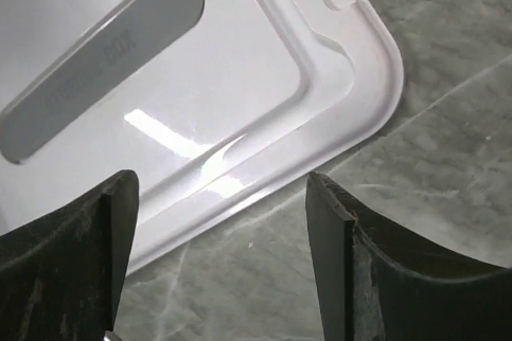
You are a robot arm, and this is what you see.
side shift to align with the lid at <176, 53> (millimetres)	30 to the left
jaw tips to the lid at <176, 53> forward along the approach axis (millimetres)	115
